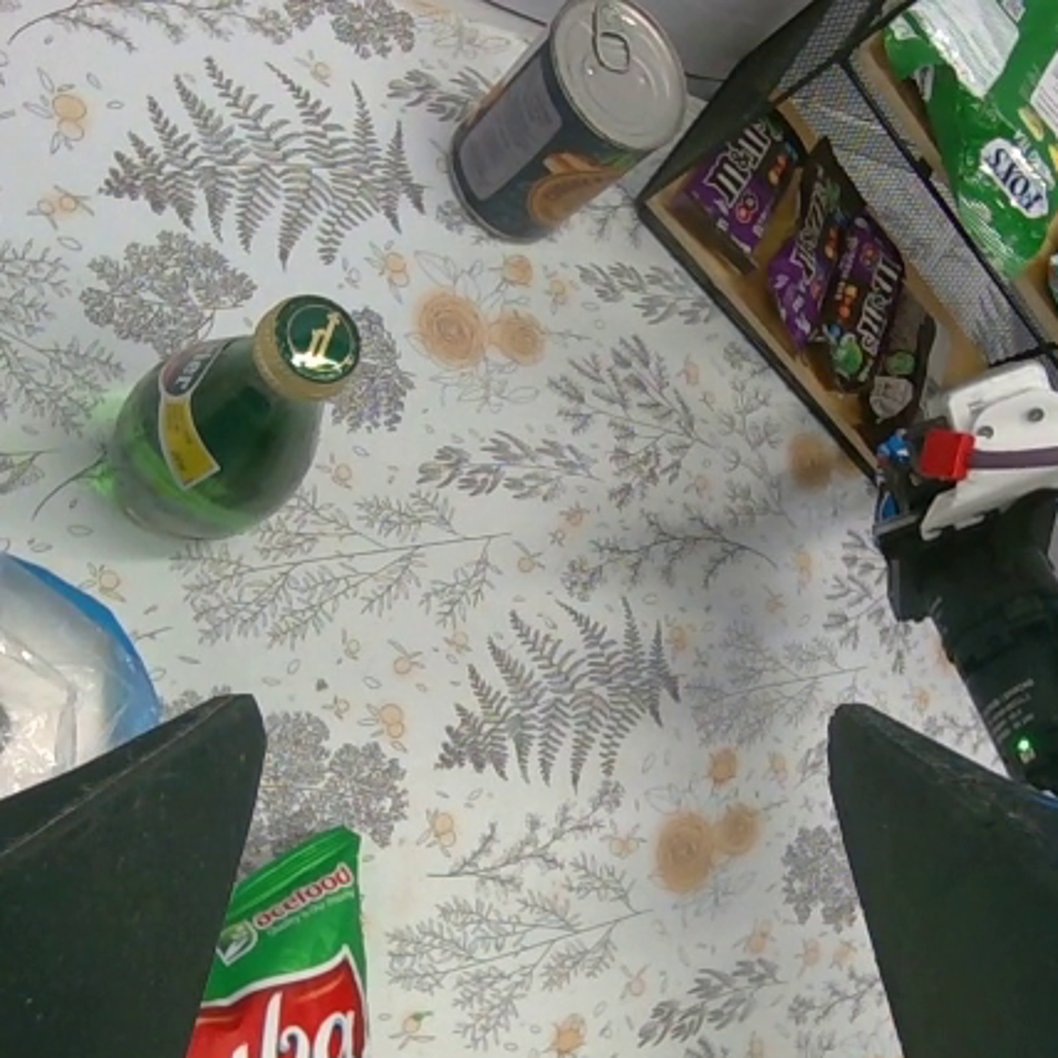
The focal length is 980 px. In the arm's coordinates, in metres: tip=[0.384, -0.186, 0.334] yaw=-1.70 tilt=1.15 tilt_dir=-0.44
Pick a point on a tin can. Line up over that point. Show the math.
Tin can: pixel (595, 97)
Spot straight below the gripper: (131, 752)
Error right in the picture ≈ 0.146 m
Error up in the picture ≈ 0.289 m
Picture right, in the arm's axes = (cos(yaw), sin(yaw)) = (cos(-1.70), sin(-1.70)) = (-0.129, -0.992)
Picture up, in the arm's axes = (-sin(yaw), cos(yaw)) = (0.992, -0.129)
Move = error right × picture right + error up × picture up = 0.146 × (-0.129, -0.992) + 0.289 × (0.992, -0.129) = (0.268, -0.182) m
Target = tip + move = (0.384, -0.186) + (0.268, -0.182) = (0.652, -0.368) m
Distance to move = √(0.268² + (-0.182)²) = 0.324 m
Lined up to begin with (within 0.02 m)? 0.324 ≥ 0.02, so no
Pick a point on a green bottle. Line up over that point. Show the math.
Green bottle: pixel (219, 427)
Spot straight below the gripper: (131, 752)
Error right in the picture ≈ -0.007 m, ignoring height (the point only appears right of the landing spot because of the viewpoint)
Error up in the picture ≈ 0.100 m
Picture right, in the arm's axes = (cos(yaw), sin(yaw)) = (cos(-1.70), sin(-1.70)) = (-0.129, -0.992)
Picture up, in the arm's axes = (-sin(yaw), cos(yaw)) = (0.992, -0.129)
Move = error right × picture right + error up × picture up = -0.007 × (-0.129, -0.992) + 0.100 × (0.992, -0.129) = (0.100, -0.006) m
Target = tip + move = (0.384, -0.186) + (0.100, -0.006) = (0.484, -0.192) m
Distance to move = √(0.100² + (-0.006)²) = 0.100 m
Lined up to begin with (within 0.02 m)? 0.100 ≥ 0.02, so no
